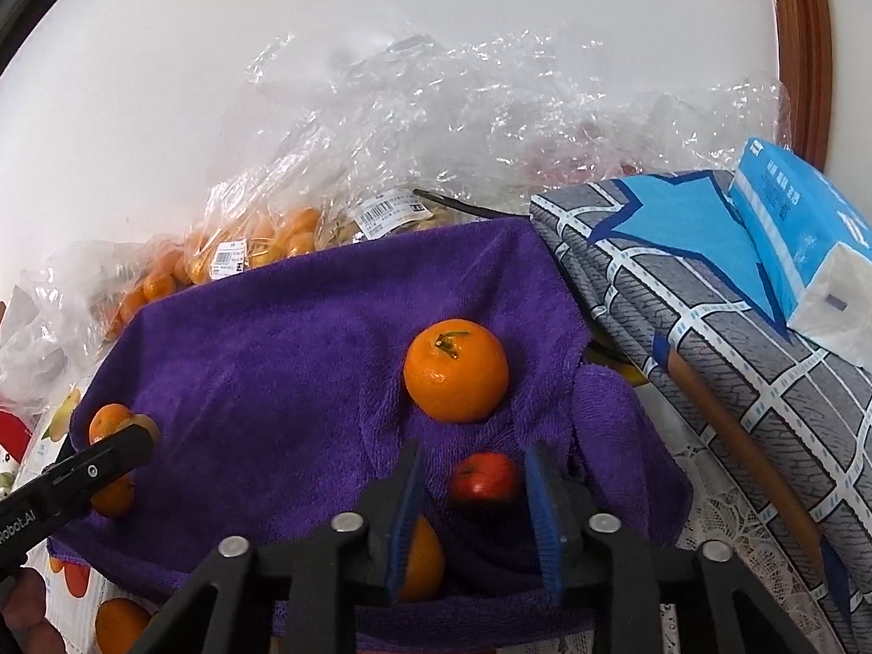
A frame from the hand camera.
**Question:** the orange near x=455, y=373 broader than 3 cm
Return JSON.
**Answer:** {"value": true}

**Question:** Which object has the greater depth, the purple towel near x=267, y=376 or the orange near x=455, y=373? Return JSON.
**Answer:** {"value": "purple towel"}

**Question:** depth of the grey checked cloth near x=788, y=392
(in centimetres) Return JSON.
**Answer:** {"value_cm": 9.7}

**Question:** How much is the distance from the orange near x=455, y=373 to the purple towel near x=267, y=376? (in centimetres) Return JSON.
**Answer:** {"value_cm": 12.7}

